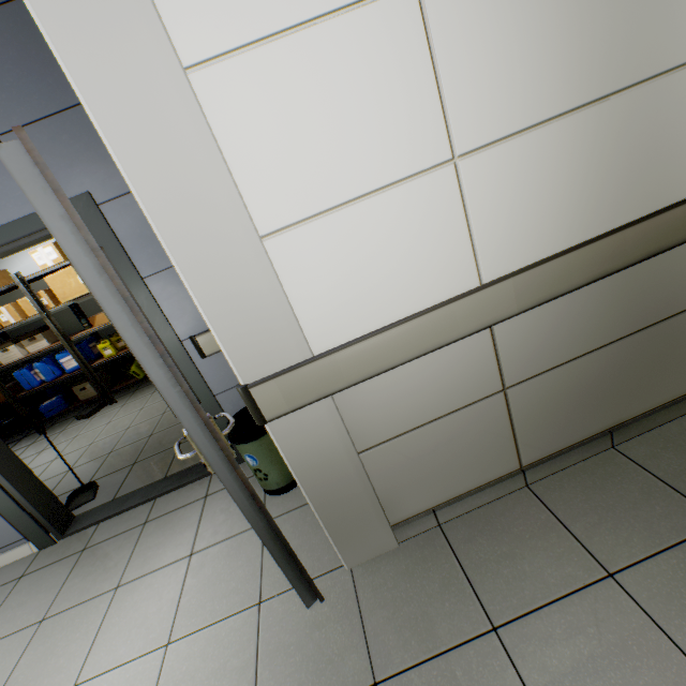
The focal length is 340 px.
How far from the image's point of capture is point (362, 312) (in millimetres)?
1333

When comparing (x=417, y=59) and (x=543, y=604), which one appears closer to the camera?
(x=417, y=59)

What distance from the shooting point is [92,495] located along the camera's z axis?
3.27m

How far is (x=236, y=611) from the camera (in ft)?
5.76

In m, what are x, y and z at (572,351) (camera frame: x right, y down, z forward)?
(1.06, 0.04, 1.58)

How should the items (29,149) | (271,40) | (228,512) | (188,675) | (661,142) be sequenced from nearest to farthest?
(29,149) < (271,40) < (661,142) < (188,675) < (228,512)

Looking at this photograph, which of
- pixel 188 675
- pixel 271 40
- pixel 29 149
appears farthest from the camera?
pixel 188 675

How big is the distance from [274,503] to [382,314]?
1.67 metres

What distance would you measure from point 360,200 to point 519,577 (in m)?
1.65

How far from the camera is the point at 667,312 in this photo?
160 centimetres

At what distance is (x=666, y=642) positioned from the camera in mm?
1132

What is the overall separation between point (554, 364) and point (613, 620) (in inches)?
37.7

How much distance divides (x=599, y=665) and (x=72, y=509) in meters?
3.96

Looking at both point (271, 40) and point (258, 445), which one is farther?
point (258, 445)

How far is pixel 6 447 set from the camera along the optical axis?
8.82ft

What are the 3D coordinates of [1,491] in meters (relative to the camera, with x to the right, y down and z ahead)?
(-2.57, 1.12, 2.59)

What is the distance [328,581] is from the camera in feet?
5.65

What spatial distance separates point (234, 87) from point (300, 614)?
2144 millimetres

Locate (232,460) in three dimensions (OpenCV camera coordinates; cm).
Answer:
(-41, 44, 127)

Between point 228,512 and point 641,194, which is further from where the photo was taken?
point 228,512

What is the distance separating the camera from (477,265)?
135 cm

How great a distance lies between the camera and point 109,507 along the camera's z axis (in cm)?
295

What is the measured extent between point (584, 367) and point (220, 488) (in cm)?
257
